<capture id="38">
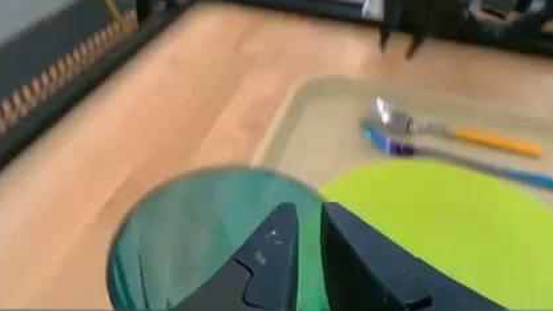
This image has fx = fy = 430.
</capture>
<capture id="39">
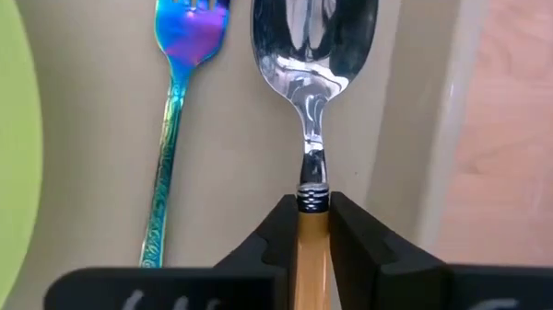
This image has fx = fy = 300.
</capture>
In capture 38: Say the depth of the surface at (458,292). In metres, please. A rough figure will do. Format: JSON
{"estimate_m": 0.06}
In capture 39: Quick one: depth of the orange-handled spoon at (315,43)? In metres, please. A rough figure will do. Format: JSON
{"estimate_m": 0.10}
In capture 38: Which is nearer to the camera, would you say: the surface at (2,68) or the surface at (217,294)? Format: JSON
{"estimate": "surface at (217,294)"}
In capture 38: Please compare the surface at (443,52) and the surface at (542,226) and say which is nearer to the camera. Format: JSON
{"estimate": "surface at (542,226)"}
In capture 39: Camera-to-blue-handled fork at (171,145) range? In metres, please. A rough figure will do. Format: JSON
{"estimate_m": 0.11}
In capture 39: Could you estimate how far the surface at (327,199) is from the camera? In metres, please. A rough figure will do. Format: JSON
{"estimate_m": 0.10}
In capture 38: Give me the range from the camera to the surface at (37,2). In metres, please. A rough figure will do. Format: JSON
{"estimate_m": 2.75}
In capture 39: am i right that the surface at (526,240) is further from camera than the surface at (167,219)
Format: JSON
{"estimate": true}
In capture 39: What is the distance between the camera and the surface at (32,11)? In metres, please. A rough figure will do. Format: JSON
{"estimate_m": 0.10}
